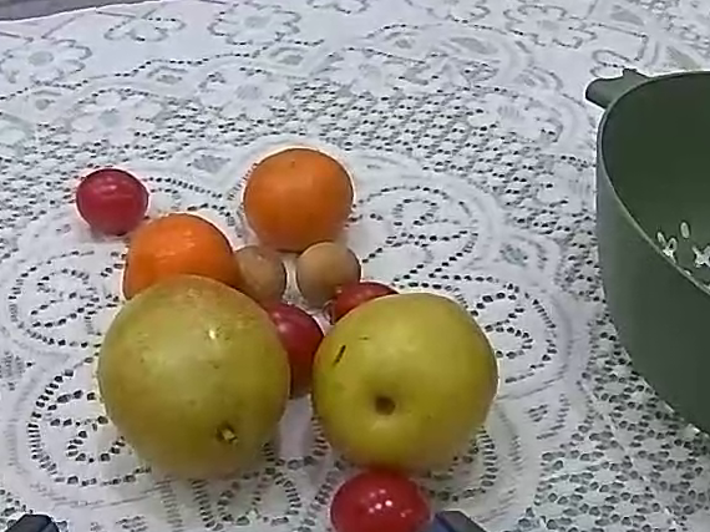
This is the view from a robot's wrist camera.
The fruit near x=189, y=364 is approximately 2.4 inches in width.
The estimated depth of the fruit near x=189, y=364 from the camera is 11.3 inches.
